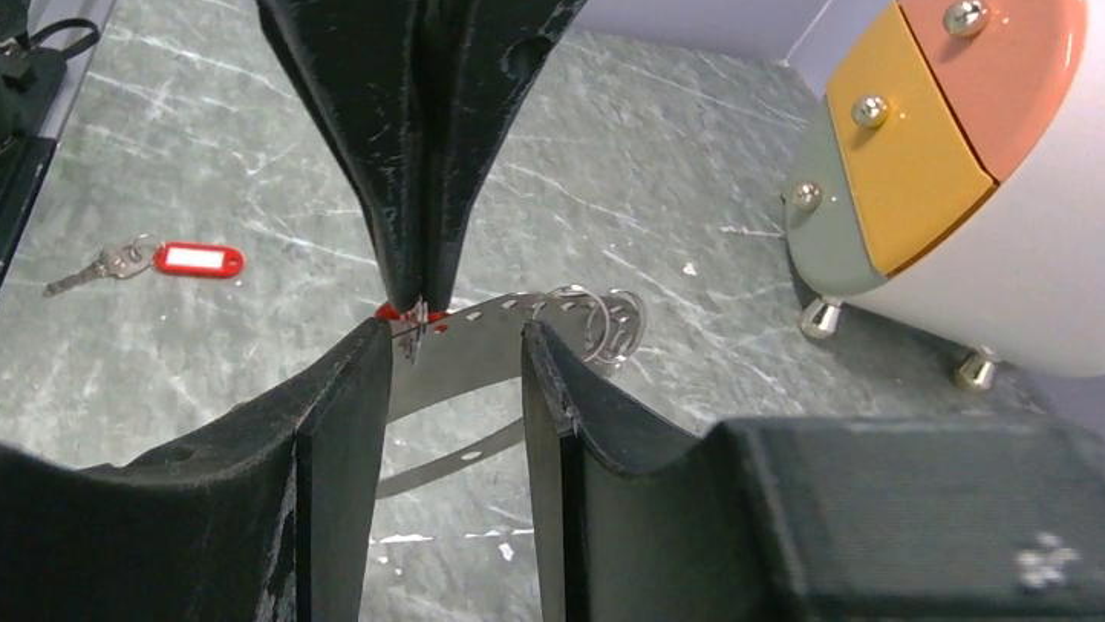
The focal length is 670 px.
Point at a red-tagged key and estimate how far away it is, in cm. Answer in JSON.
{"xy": [202, 261], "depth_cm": 38.4}
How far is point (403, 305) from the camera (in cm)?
15.7
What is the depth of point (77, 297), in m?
0.353
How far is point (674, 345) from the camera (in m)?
0.443
